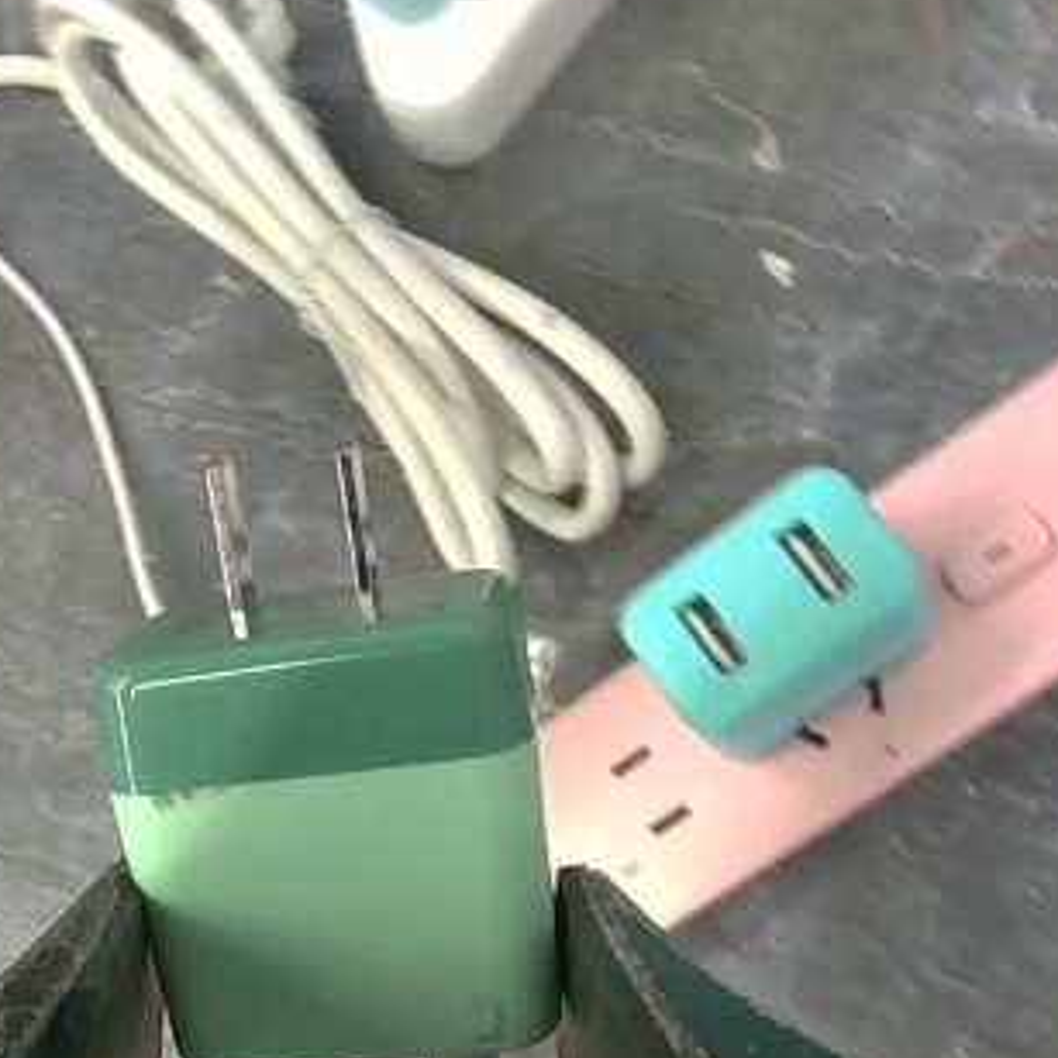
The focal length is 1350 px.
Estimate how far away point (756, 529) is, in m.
0.20
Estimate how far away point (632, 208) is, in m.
0.29
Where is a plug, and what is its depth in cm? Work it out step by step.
Position in the image: (325, 766)
Endpoints: (116, 784), (534, 739)
Apparent span = √((534 - 116)² + (784 - 739)²) = 420 px
True span ≈ 3.9 cm
Depth = focal length · true span / apparent span = 1350 · 3.9 / 420 = 12.5 cm
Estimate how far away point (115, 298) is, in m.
0.34
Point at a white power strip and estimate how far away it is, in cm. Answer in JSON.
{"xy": [453, 77], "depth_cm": 27.5}
